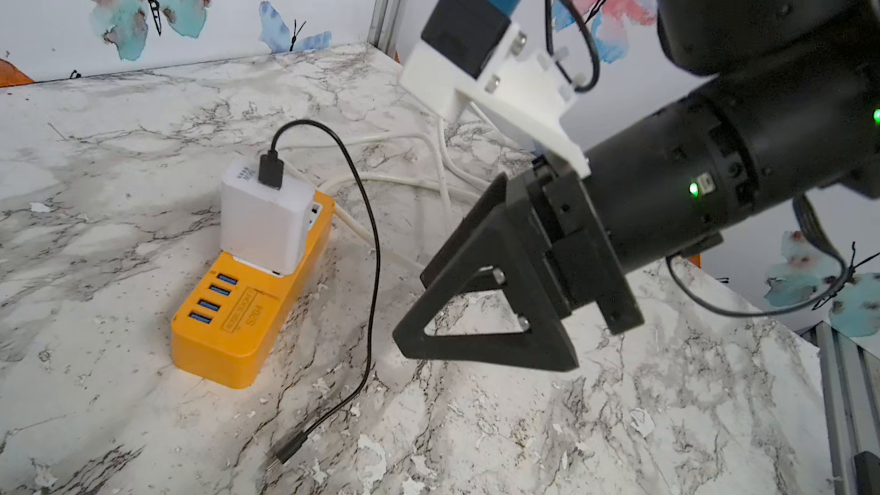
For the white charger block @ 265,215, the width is 2.1 inches.
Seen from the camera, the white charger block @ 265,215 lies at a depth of 10.1 inches.
